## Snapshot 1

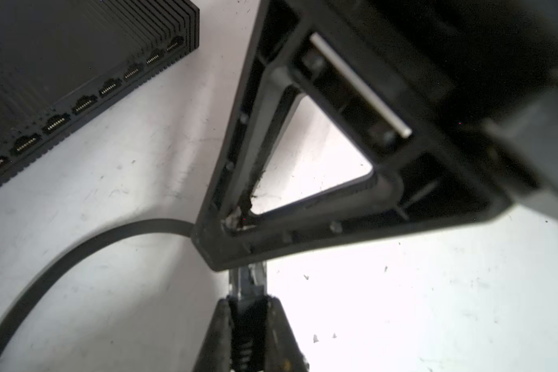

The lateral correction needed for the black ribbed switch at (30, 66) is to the left.
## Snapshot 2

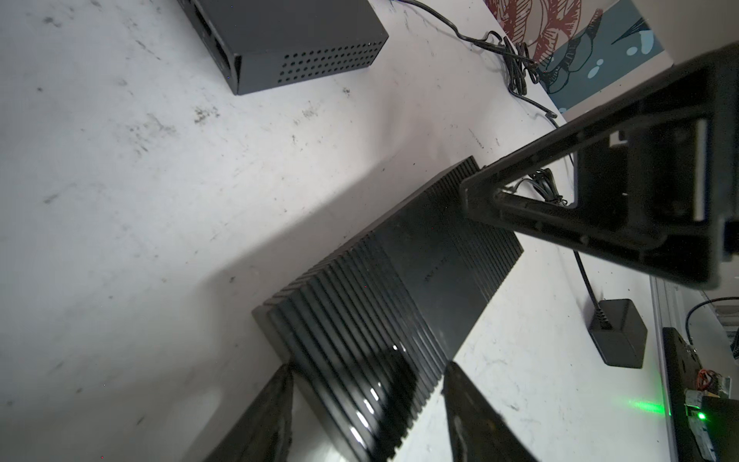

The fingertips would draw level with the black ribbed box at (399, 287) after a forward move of 24 millimetres.
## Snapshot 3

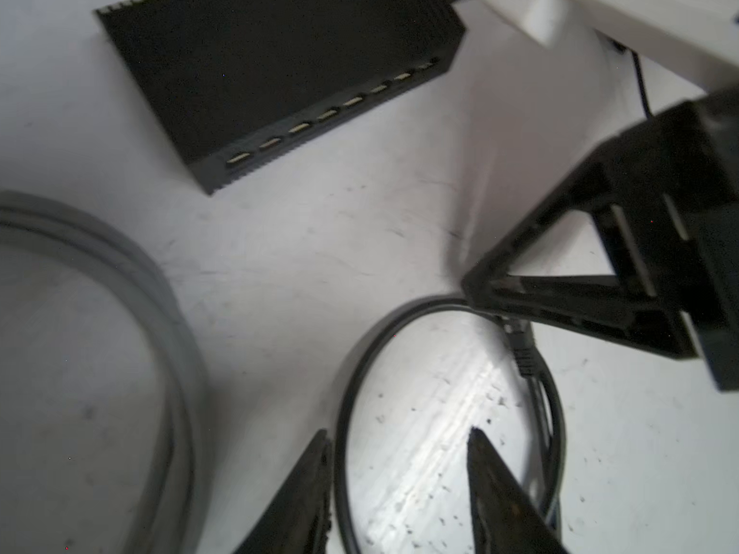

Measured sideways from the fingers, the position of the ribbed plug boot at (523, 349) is 63 millimetres to the right.
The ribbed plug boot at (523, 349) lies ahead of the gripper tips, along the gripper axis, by 60 millimetres.
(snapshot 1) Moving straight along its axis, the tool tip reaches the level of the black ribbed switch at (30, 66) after 64 millimetres.
